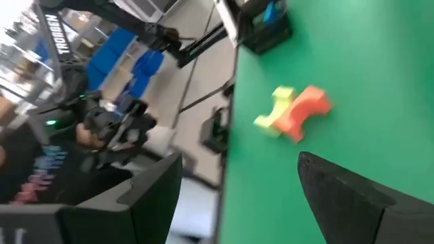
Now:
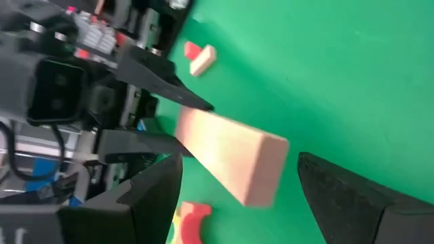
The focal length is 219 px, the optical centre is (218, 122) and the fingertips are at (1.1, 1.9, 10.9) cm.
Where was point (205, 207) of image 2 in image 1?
[326, 103]
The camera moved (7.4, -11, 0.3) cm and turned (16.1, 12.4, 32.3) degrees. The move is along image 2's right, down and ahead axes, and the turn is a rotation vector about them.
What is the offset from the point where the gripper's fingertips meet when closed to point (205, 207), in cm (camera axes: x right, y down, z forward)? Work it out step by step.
Same point in image 1: (326, 103)
Lens distortion: small
Corrected for the turn = (326, 103) rotated by (-16.1, -12.4, -32.3) degrees = (265, 123)
Parallax in y = 123 - 207 = -84 px
Pixels from centre = 123 - 122 = 1 px
Depth = (focal length * move down - pixels from centre * move ahead) / parallax = (219 * (-11) - 1 * 0.3) / (-84) = (-2409 - 0.3) / (-84) = -2409.3 / (-84) = 28.7 cm
Right of the camera = (x - centre x) * depth / focal length = (205 - 218) * 28.7 / 219 = -1.7 cm
Down from the camera = (y - centre y) * depth / focal length = (207 - 122) * 28.7 / 219 = 11.1 cm
From the fingertips = (right, down, depth) - fingertips = (-1.7, 11.1, 28.7) - (1.1, 1.9, 10.9) = (-2.8, 9.2, 17.8) cm
Between the fingers? no
